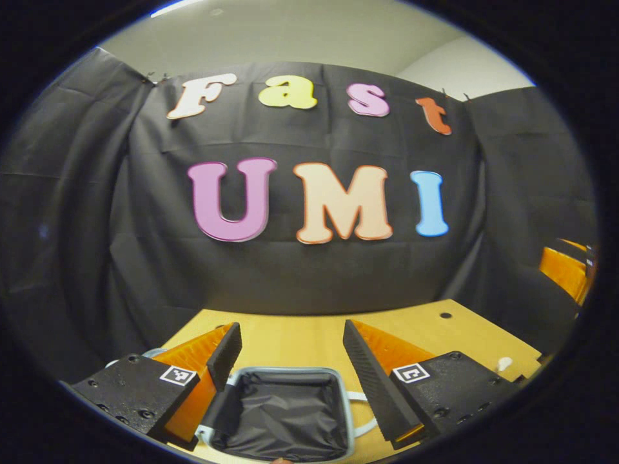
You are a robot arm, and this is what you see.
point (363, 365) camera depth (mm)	85
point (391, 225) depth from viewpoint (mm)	698
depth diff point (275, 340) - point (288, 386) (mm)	225
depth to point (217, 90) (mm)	597
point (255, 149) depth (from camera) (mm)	621
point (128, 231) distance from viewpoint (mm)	587
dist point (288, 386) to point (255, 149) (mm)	748
